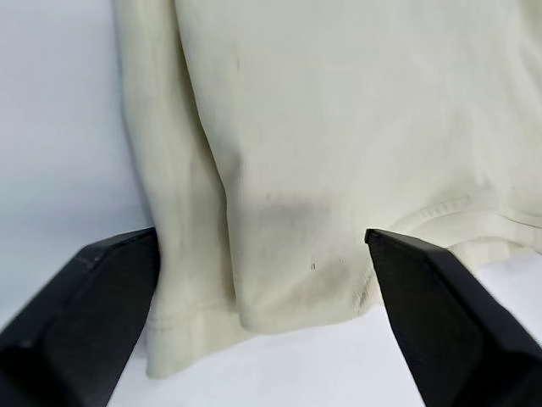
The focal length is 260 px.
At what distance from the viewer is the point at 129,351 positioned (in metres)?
0.074

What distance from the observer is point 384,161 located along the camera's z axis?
125 millimetres

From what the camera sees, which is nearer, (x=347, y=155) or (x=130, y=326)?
(x=130, y=326)

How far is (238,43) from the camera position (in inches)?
3.50

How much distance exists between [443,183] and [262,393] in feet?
0.469

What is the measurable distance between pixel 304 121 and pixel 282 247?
5.0 cm

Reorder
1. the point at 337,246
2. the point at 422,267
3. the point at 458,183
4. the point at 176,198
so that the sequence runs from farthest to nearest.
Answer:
the point at 458,183
the point at 337,246
the point at 176,198
the point at 422,267

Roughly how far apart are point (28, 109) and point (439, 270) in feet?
0.415

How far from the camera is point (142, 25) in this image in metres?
0.081

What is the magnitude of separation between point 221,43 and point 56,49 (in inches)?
2.12

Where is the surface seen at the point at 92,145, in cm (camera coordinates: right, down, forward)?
(-6.0, -2.5, 8.7)

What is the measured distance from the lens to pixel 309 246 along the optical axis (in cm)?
10.5

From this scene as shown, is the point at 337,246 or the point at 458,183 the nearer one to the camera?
the point at 337,246

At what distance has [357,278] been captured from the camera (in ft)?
0.385

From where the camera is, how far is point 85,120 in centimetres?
8.6

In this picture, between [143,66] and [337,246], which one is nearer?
[143,66]

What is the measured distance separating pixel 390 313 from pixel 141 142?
0.098m

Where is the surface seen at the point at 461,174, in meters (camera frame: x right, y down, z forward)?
(0.112, -0.025, 0.150)

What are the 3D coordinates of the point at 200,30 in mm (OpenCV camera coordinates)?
(-23, -61, 84)

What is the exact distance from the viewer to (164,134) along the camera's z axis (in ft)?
0.276

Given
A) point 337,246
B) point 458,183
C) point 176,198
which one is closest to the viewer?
point 176,198

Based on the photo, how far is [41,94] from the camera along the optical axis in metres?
0.081
